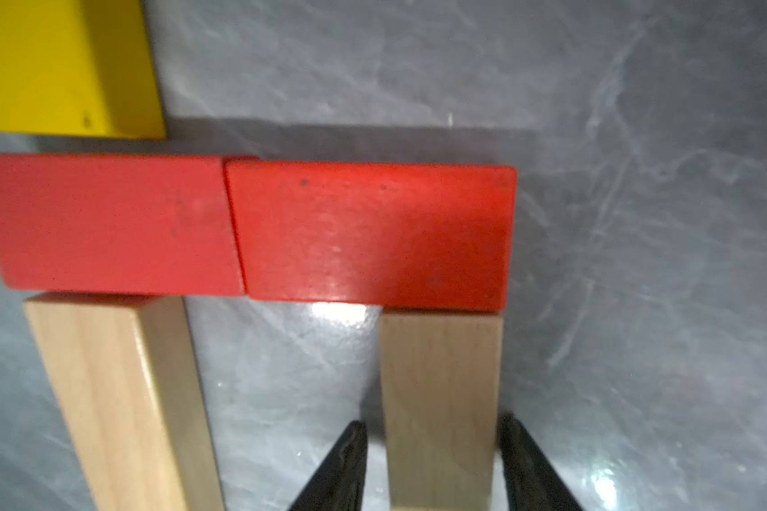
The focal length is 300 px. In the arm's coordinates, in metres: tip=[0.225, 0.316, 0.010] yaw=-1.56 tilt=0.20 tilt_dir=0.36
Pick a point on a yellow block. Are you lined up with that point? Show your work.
Yellow block: at (66, 77)
Going straight down, the gripper lands at: (422, 439)
Error right in the image ≈ -0.071 m
Error up in the image ≈ 0.091 m
Image right, in the arm's axes = (cos(yaw), sin(yaw)) = (cos(-1.56), sin(-1.56)) = (0.011, -1.000)
Image up, in the arm's axes = (-sin(yaw), cos(yaw)) = (1.000, 0.011)
Move = error right × image right + error up × image up = -0.071 × (0.011, -1.000) + 0.091 × (1.000, 0.011) = (0.090, 0.072) m
Target = tip + move = (0.225, 0.316) + (0.090, 0.072) = (0.315, 0.388) m
Length of the move = √(0.090² + 0.072²) = 0.115 m
Lined up (within 0.02 m)? 0.115 ≥ 0.02, so no
